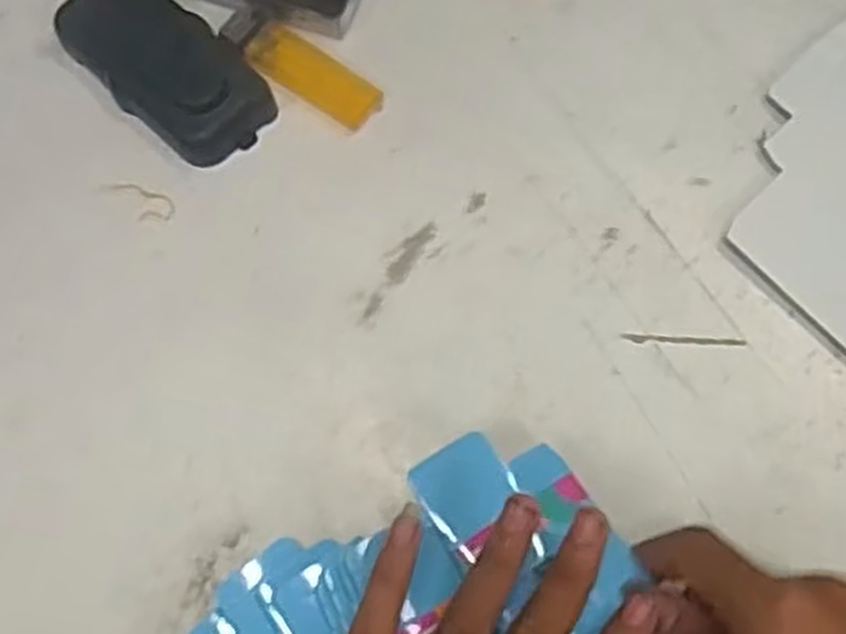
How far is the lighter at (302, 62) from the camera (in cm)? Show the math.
Edges: (227, 19), (372, 115)
Real size ≈ 8.1 cm
Apparent size = √((372 − 227)² + (115 − 19)²) = 174 px
Focal length ≈ 930 px
Distance = focal length × real size ÷ apparent size = 930 × 8.1 ÷ 174 = 43.3 cm
